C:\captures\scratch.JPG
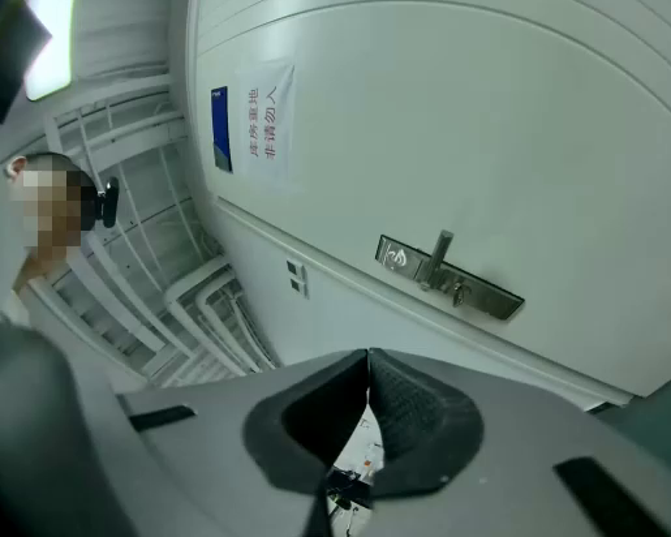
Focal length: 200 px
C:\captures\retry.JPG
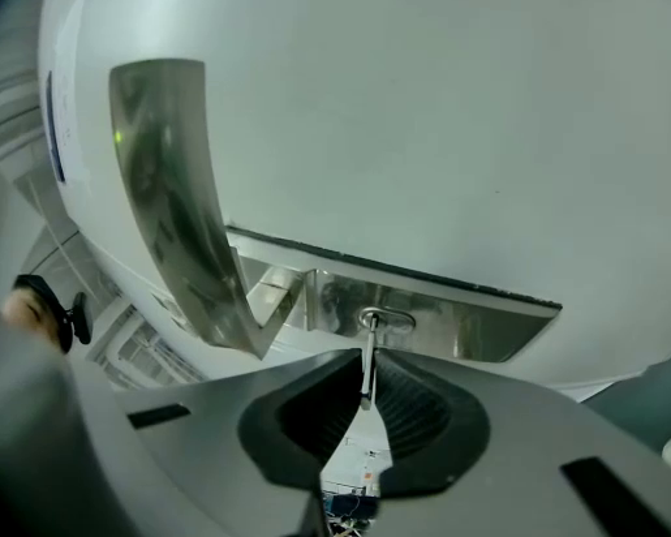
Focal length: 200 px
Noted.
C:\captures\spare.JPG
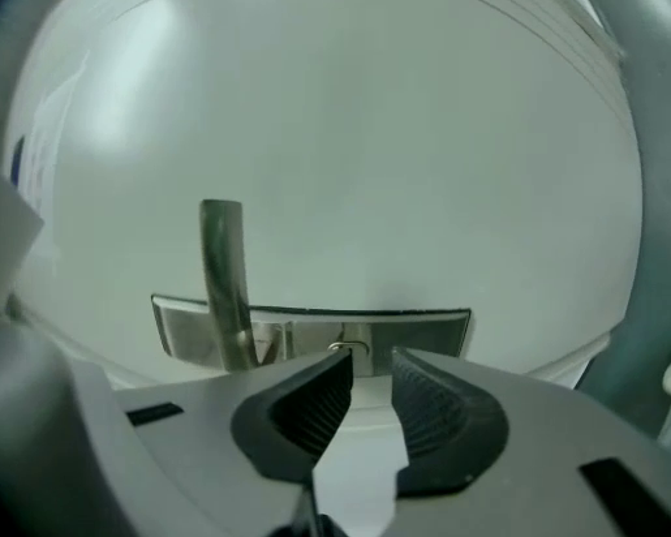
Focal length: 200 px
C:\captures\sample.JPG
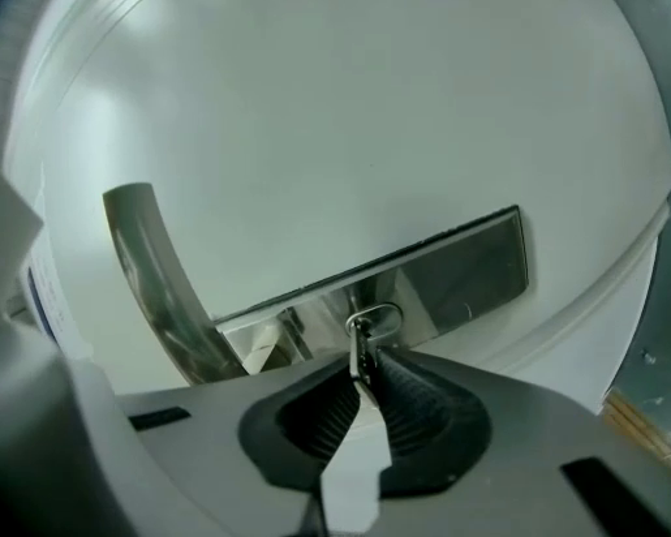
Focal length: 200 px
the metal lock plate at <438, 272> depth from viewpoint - 6 in
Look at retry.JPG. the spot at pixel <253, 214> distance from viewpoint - 6 in
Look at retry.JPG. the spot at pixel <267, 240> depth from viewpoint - 6 in
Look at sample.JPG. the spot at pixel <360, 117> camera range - 5 in
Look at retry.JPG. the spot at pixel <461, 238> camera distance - 5 in
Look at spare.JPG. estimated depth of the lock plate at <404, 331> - 8 in
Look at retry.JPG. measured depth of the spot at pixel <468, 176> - 4 in
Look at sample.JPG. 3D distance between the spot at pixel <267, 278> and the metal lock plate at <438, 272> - 6 in
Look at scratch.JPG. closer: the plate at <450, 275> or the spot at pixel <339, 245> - The plate at <450, 275>
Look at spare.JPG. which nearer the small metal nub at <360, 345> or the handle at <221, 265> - The handle
